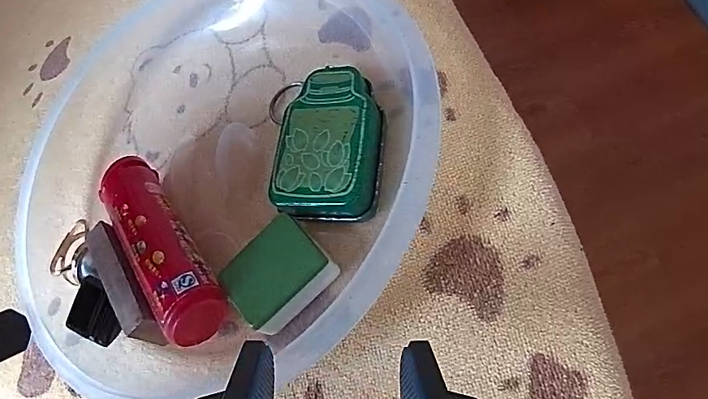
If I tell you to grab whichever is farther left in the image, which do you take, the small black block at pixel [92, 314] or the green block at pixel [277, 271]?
the small black block
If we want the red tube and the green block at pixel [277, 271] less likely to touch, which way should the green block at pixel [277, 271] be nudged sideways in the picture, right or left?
right
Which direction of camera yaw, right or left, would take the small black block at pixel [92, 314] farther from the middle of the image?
right
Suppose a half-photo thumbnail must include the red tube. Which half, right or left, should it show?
left
